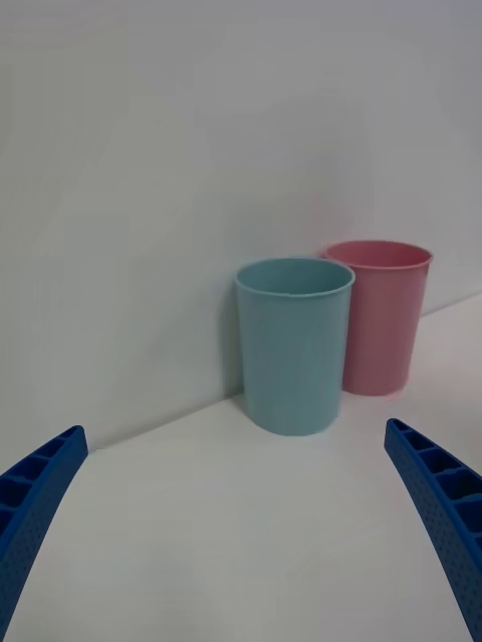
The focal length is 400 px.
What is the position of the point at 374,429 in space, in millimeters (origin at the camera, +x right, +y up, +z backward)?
(199, -158, -583)

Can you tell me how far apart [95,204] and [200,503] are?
0.383 meters

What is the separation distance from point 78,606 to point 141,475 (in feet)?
0.540

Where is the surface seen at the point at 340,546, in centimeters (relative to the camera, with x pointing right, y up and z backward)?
(10.8, -23.8, -41.7)

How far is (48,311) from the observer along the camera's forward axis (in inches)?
18.91

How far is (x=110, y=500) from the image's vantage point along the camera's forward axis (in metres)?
0.493

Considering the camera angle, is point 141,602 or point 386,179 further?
point 386,179

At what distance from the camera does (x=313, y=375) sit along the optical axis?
1.771 feet

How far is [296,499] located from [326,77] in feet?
1.906

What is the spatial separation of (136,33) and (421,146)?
0.532 metres

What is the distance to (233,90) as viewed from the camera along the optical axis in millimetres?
505

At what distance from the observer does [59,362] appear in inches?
20.05

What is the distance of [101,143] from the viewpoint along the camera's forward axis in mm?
449

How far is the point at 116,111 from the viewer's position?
44.6 centimetres

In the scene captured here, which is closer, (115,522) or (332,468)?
(115,522)

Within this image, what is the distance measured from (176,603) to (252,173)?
1.713 ft

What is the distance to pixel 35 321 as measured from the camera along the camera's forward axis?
1.564 feet

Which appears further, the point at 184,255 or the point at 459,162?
the point at 459,162

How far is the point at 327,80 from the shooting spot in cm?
57.1

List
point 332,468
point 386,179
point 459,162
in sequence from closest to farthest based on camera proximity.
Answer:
1. point 332,468
2. point 386,179
3. point 459,162

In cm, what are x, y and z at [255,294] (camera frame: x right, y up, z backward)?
(2.0, 3.6, -50.0)

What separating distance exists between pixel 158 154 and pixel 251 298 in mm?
212

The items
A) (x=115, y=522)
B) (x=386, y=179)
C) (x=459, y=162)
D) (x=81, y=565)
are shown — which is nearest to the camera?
(x=81, y=565)
